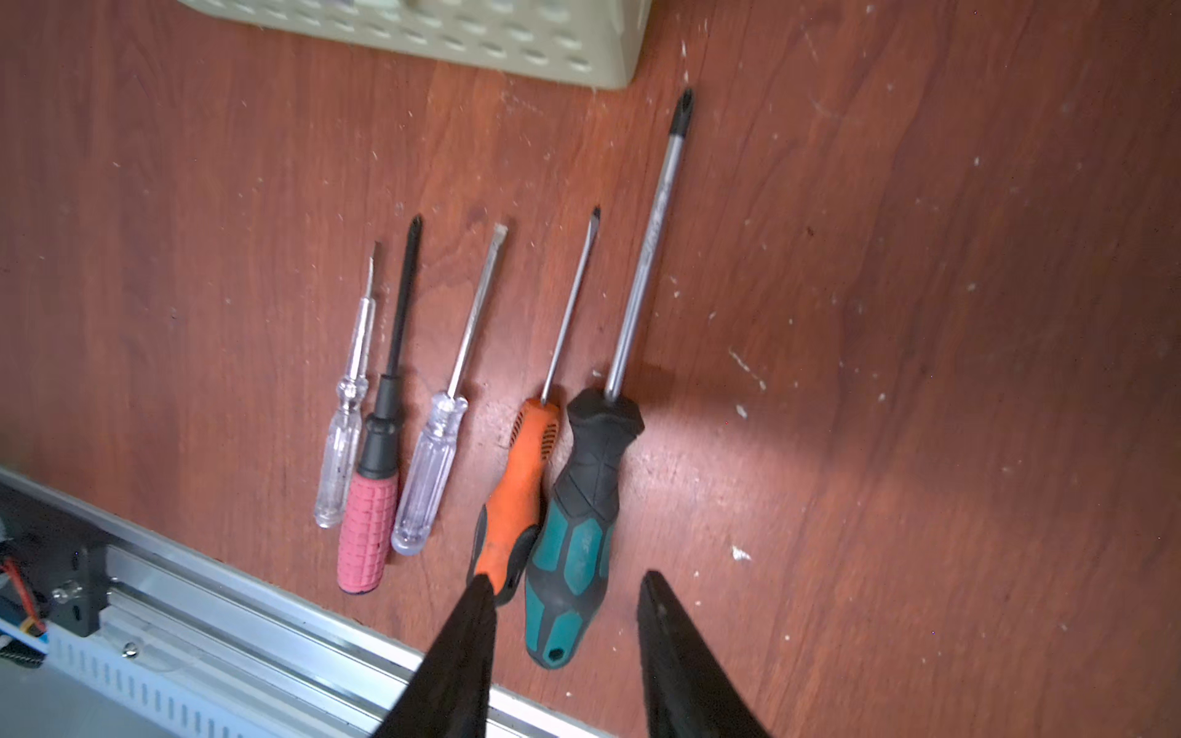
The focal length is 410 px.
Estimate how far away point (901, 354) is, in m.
0.14
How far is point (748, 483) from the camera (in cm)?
16.2
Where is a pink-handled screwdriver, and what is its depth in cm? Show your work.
Location: (371, 505)
Opposite edges: (356, 593), (418, 215)
Span in the image = sqrt((418 - 356)**2 + (593 - 215)**2) = 383 px
Actual span ~ 16.1 cm
Depth = focal length * actual span / span in the image = 410 * 16.1 / 383 = 17.2 cm
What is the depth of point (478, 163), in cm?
16.4
